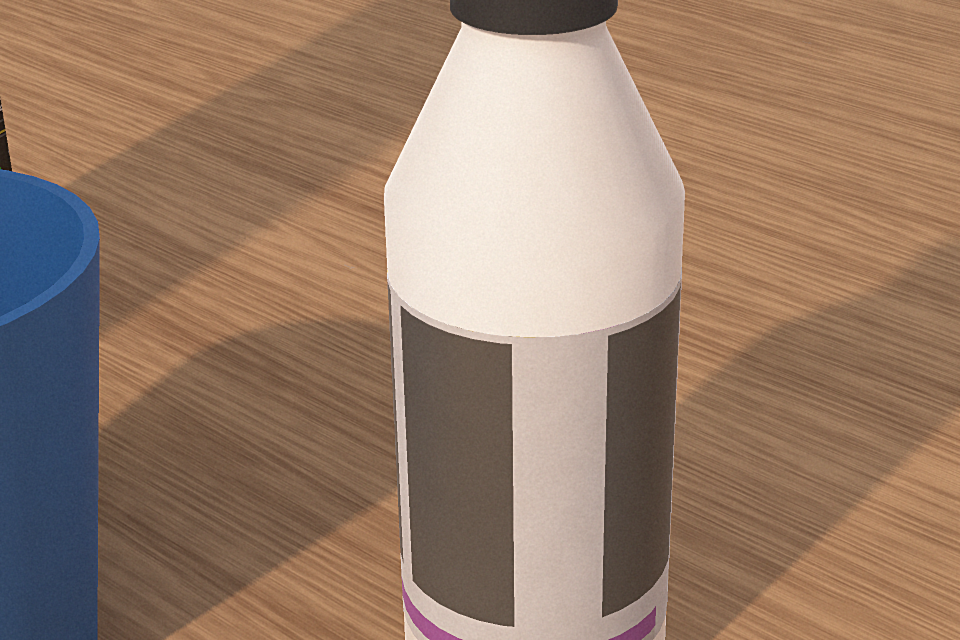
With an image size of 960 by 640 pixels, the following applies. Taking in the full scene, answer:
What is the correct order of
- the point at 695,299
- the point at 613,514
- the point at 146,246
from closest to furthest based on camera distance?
the point at 613,514
the point at 695,299
the point at 146,246

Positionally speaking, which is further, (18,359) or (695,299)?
(695,299)

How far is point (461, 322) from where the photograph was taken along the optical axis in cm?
31.6

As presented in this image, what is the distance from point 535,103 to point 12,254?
0.133m

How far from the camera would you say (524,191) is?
305 mm

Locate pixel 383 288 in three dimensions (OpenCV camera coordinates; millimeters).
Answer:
(-30, -10, 534)

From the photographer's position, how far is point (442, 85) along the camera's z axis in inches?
12.40

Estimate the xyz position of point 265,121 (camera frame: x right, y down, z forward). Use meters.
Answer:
(-0.080, -0.074, 0.651)

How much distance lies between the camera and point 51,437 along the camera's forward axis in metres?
0.336

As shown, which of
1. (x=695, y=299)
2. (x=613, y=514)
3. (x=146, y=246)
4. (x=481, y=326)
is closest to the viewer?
(x=481, y=326)

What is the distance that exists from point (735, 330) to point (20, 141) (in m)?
0.283

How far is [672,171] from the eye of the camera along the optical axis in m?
0.324

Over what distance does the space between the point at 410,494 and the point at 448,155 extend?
75 mm

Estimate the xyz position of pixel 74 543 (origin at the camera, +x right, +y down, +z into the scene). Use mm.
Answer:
(-83, 46, 357)

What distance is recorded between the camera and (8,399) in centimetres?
32.2

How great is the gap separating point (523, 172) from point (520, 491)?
0.063m

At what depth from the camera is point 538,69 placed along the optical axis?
0.304 meters

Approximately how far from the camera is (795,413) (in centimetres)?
46.8

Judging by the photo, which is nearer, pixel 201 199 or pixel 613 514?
pixel 613 514

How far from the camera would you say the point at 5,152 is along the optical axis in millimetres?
476

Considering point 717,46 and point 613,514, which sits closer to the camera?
point 613,514

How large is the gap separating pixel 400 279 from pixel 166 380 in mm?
181

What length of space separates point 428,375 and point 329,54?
0.405 metres
